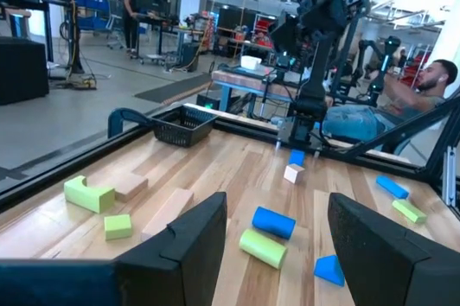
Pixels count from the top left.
- Operator question: is the green block at (92, 198) to the gripper's left in this view?
a: Yes
b: No
- a: Yes
- What distance separates the green block at (92, 198) from the camera?
a: 26.5 in
b: 15.2 in
- b: 15.2 in
- How far would the fingers have to move in a straight line to touch the light green cylinder?
a: 10.9 in
b: 25.2 in
c: 16.6 in
d: 7.2 in
- a: 10.9 in
